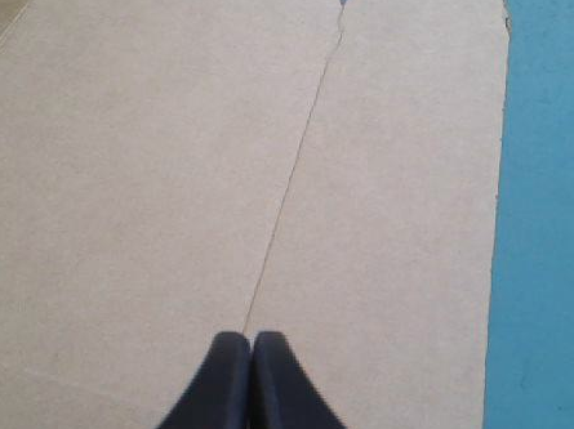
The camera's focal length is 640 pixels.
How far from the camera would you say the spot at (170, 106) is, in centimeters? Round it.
35

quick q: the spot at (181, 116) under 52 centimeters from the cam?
yes

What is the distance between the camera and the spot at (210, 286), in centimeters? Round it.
28

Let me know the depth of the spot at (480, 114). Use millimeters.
350

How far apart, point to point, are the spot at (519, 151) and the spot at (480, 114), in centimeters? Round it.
3

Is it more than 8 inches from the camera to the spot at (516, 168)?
yes

